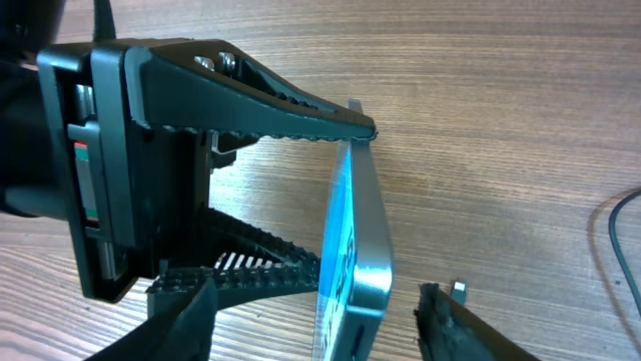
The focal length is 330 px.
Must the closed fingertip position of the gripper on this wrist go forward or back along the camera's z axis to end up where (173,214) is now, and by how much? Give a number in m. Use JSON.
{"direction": "forward", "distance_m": 0.056}

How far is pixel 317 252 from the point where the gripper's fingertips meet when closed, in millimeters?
222

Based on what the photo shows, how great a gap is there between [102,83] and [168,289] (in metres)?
0.082

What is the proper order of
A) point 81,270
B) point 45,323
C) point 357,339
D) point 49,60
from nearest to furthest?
point 357,339 → point 49,60 → point 81,270 → point 45,323

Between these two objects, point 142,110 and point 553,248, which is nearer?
point 142,110

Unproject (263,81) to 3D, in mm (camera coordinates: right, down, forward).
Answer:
(-22, -41, 136)

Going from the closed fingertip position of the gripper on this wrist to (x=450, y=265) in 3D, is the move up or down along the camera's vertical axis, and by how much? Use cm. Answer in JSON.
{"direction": "down", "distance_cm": 4.2}

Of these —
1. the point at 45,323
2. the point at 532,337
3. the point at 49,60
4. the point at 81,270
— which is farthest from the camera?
the point at 45,323

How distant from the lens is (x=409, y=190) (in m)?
0.305

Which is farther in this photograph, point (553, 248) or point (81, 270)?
point (553, 248)

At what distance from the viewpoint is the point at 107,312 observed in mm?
349

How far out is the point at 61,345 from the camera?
355 mm

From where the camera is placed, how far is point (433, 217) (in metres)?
0.297

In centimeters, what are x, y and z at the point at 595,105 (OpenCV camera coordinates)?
(24.5, -6.5, 28.3)

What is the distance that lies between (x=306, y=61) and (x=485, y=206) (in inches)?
8.88

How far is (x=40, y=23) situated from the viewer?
0.148 meters

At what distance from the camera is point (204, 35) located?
37.3 centimetres

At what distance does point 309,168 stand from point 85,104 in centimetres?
23.5

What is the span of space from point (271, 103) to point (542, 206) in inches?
10.94

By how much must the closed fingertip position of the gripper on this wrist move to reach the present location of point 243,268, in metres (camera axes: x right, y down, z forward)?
(-0.033, 0.006, 0.053)

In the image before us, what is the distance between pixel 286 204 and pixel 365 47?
178mm

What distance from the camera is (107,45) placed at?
9.4 cm

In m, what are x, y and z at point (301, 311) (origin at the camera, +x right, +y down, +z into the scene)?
(-0.015, 0.126, 0.309)

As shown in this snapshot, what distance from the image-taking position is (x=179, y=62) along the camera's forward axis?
9.6cm

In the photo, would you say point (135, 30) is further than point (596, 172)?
Yes

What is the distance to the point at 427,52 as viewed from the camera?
319 mm

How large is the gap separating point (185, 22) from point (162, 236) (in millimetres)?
327
